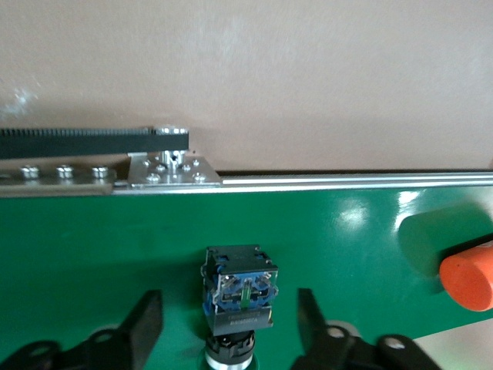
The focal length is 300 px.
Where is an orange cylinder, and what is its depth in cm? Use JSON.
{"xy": [466, 271], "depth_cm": 23.2}
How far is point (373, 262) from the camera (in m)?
0.219
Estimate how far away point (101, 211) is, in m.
0.143
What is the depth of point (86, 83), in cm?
18.2
